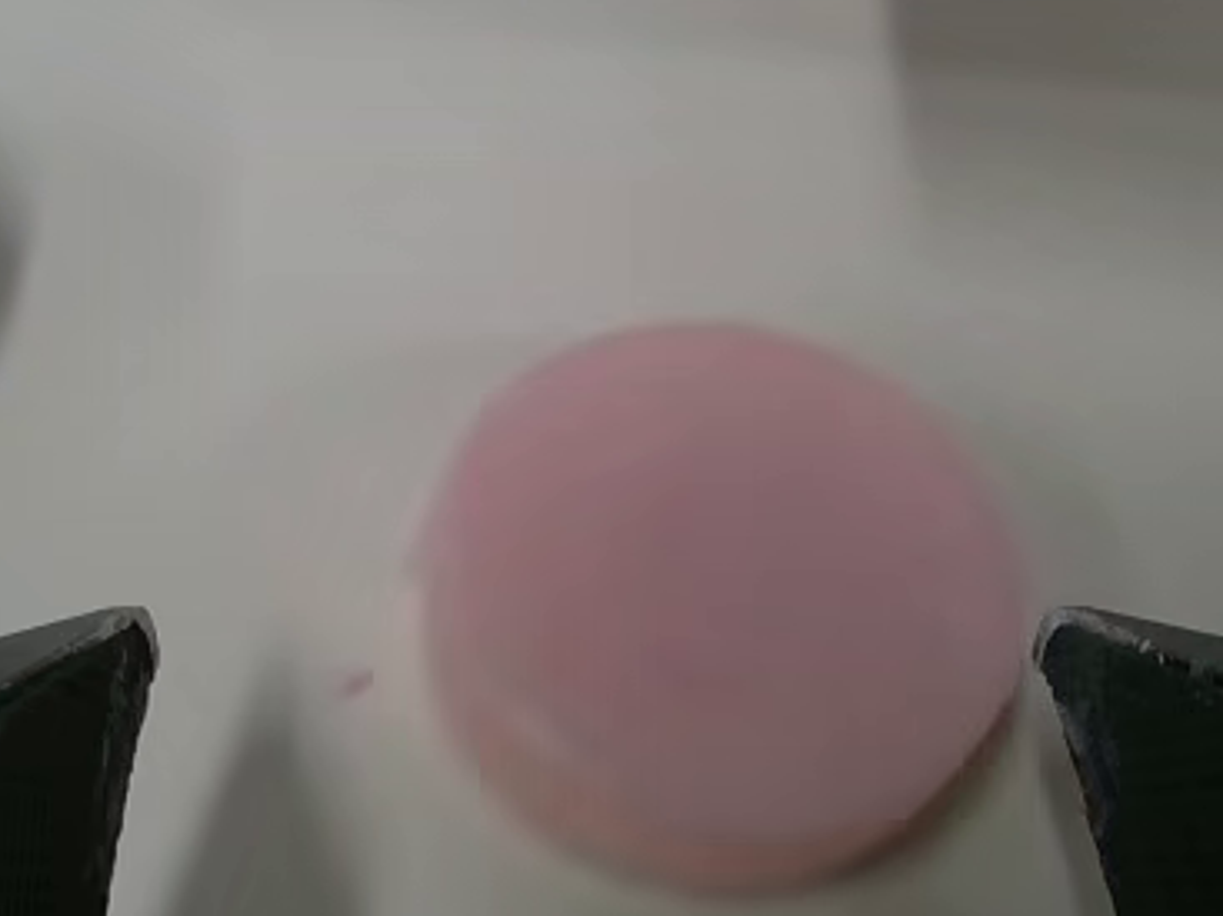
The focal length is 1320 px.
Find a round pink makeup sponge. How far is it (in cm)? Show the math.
Position in the image: (721, 571)
Opposite edges: (452, 474), (982, 739)
Size in pixels = √((982 - 452)² + (739 - 474)²) = 593 px
Real size ≈ 4.9 cm
Depth = focal length · real size / size in pixels = 1320 · 4.9 / 593 = 10.9 cm
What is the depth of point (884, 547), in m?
0.110
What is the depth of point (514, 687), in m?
0.106
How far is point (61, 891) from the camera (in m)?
0.081
